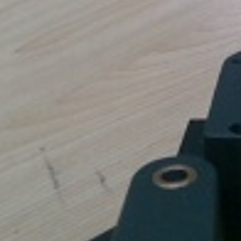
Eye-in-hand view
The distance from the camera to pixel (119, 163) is 29.4 centimeters.
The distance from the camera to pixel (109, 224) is 27.5 centimeters.
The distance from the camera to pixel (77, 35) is 36.0 centimeters.
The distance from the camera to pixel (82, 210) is 28.4 centimeters.
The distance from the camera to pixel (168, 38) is 33.8 centimeters.
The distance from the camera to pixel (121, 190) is 28.4 centimeters.
